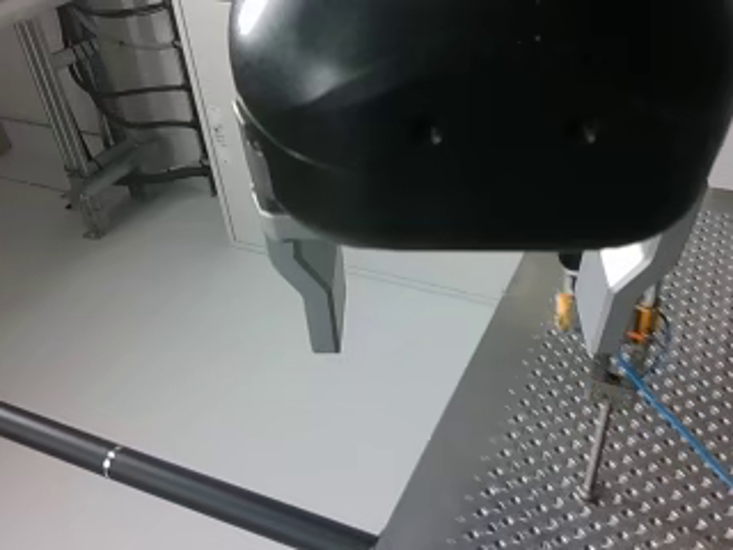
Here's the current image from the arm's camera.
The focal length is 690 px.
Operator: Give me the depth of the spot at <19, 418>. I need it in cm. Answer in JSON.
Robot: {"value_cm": 67}
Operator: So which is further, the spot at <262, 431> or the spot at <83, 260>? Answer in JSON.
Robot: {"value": "spot at <83, 260>"}
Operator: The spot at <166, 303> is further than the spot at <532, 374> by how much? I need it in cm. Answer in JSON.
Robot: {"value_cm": 129}
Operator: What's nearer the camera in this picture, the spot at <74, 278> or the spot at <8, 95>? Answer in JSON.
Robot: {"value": "spot at <74, 278>"}
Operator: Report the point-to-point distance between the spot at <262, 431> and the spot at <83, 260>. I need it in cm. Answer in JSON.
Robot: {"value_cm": 92}
